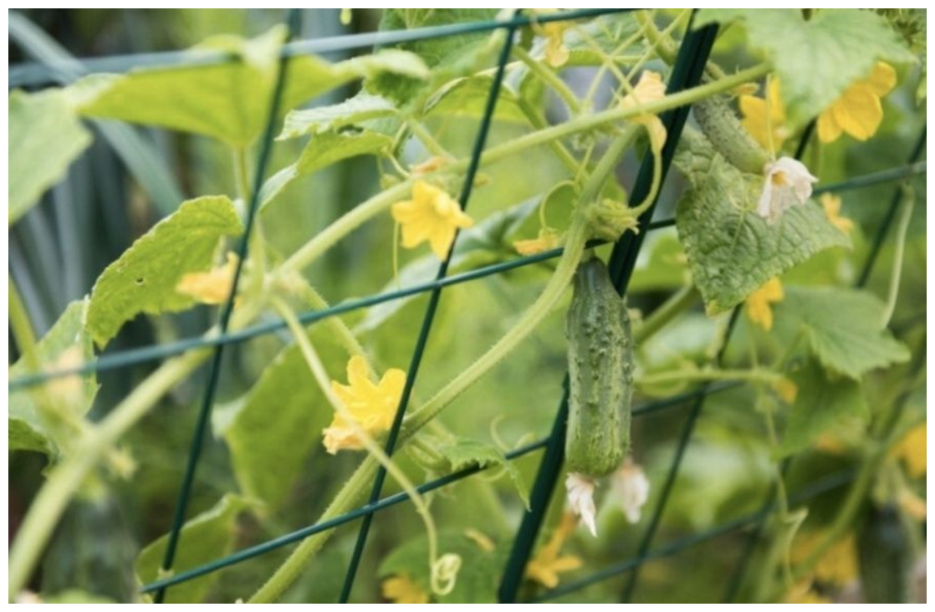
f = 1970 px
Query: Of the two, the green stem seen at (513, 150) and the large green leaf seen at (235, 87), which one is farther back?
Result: green stem
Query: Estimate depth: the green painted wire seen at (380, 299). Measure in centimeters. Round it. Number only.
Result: 90
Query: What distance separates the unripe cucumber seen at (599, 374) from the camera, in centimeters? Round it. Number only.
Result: 95
